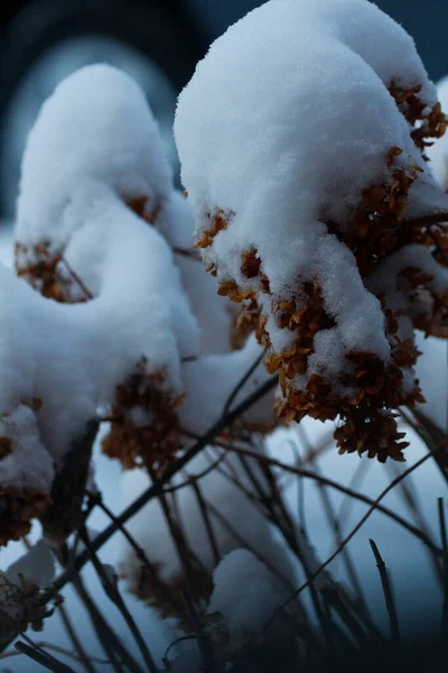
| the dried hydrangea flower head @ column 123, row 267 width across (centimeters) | 11.9 |
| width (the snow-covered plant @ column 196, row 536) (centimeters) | 14.4 |
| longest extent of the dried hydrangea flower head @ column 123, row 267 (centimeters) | 28.9 |
